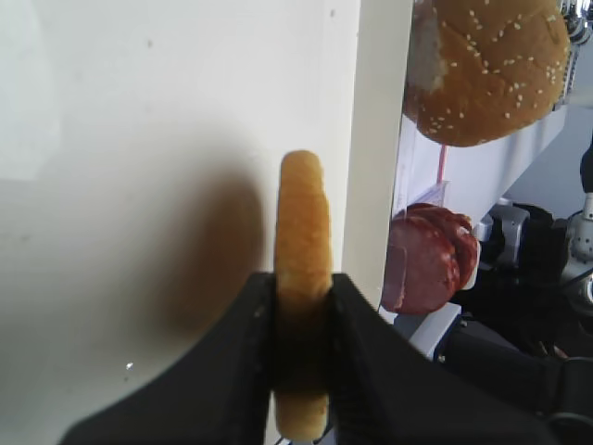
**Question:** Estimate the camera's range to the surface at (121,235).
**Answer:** 0.132 m.

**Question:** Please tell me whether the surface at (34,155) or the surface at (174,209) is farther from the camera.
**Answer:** The surface at (174,209).

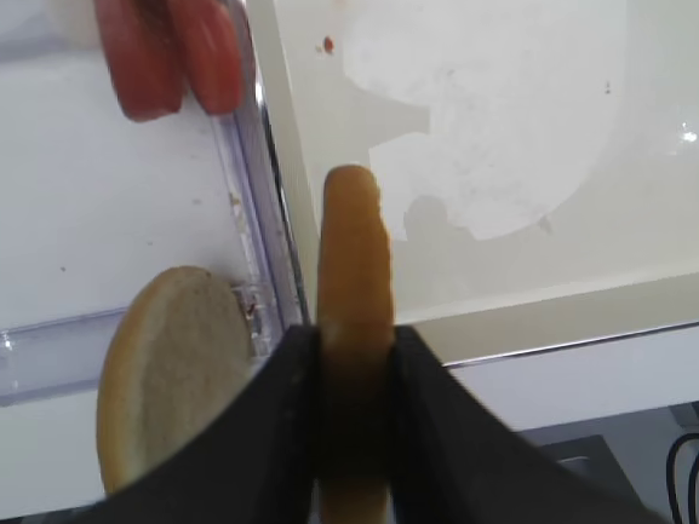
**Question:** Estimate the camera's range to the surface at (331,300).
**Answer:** 0.104 m.

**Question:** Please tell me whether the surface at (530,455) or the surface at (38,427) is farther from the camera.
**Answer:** The surface at (38,427).

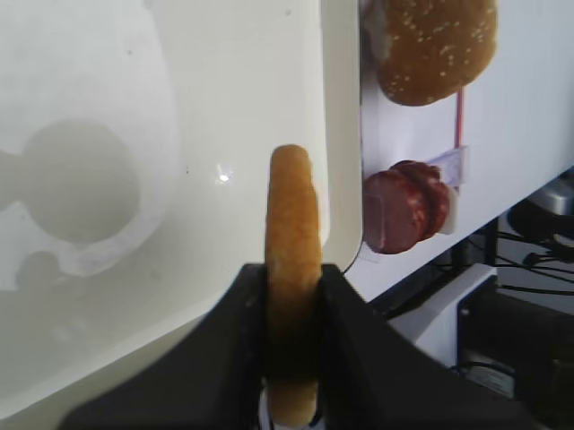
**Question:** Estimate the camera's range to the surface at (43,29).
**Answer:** 0.183 m.

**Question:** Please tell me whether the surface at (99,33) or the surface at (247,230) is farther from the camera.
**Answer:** The surface at (247,230).

